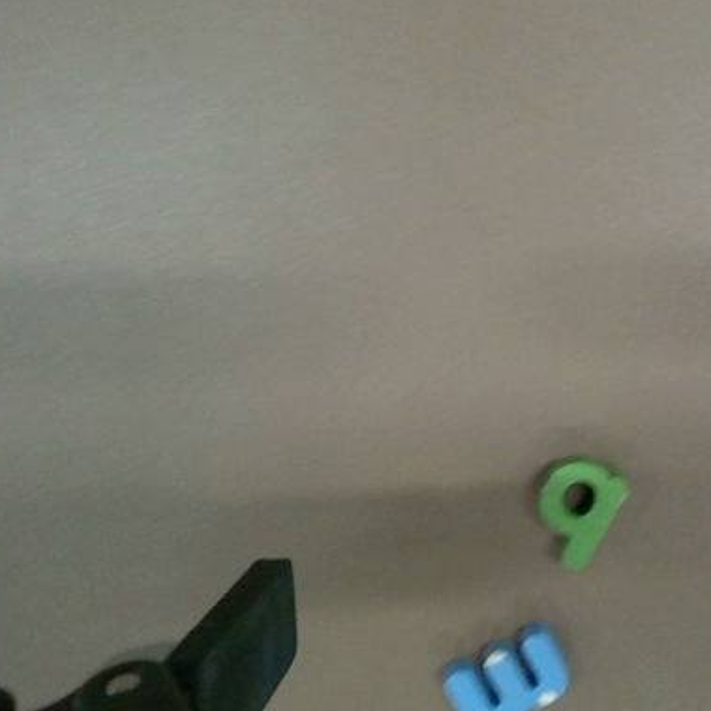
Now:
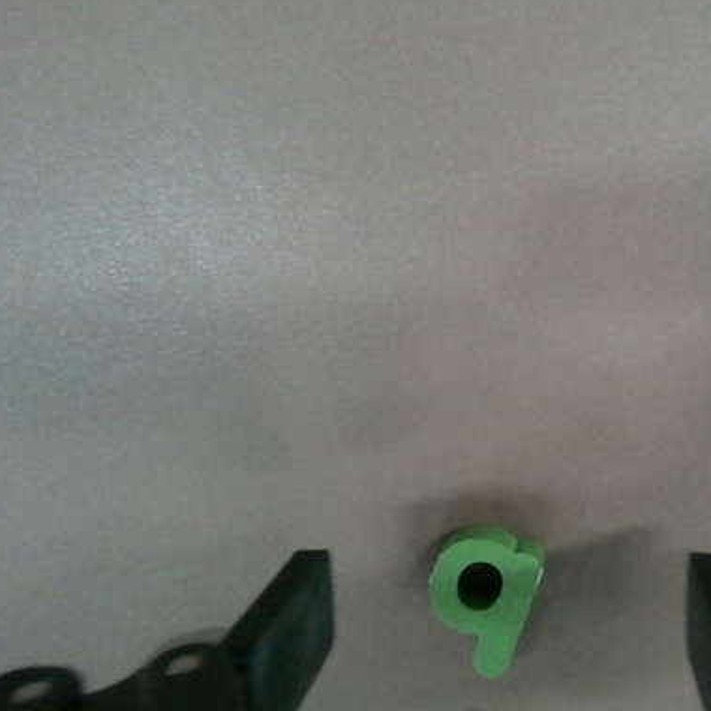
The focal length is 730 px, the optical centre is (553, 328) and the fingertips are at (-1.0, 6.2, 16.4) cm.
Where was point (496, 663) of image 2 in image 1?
[581, 558]
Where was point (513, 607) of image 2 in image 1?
[601, 518]
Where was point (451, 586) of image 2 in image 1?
[558, 496]
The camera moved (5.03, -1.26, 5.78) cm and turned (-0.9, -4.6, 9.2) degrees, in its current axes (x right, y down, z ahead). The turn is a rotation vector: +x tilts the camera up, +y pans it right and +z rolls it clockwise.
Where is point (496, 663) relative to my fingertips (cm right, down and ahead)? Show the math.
Match in image 1: (581, 558)
Lens distortion: small
With the camera's turn undone = (581, 558) rotated by (0.9, 4.6, -9.2) degrees = (675, 535)
Shift in x = 675 - 496 = 179 px
Pixels from centre = 675 - 553 = 122 px
Depth = (focal length × move right - pixels from centre × move ahead) / shift = (730 × 5.03 - 122 × 5.78) / 179 = (3671.9 - 705.16) / 179 = 2966.74 / 179 = 16.6 cm
Right of the camera = (x - centre x) × depth / focal length = (496 - 553) × 16.6 / 730 = -1.3 cm
Down from the camera = (y - centre y) × depth / focal length = (663 - 328) × 16.6 / 730 = 7.6 cm
Offset = (right, down, depth) - fingertips = (-1.3, 7.6, 16.6) - (-1.0, 6.2, 16.4) = (-0.3, 1.4, 0.2) cm
Between the fingers? maybe
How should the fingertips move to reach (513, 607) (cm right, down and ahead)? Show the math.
Match in image 1: (601, 518)
Lens distortion: small
With the camera's turn undone = (601, 518) rotated by (0.9, 4.6, -9.2) degrees = (689, 493)
Shift in x = 689 - 513 = 176 px
Pixels from centre = 689 - 553 = 136 px
Depth = (focal length × move right - pixels from centre × move ahead) / shift = (730 × 5.03 - 136 × 5.78) / 176 = (3671.9 - 786.08) / 176 = 2885.82 / 176 = 16.4 cm
Right of the camera = (x - centre x) × depth / focal length = (513 - 553) × 16.4 / 730 = -0.9 cm
Down from the camera = (y - centre y) × depth / focal length = (607 - 328) × 16.4 / 730 = 6.3 cm
Offset = (right, down, depth) - fingertips = (-0.9, 6.3, 16.4) - (-1.0, 6.2, 16.4) = (0.1, 0.1, 0.0) cm
Between the fingers? yes
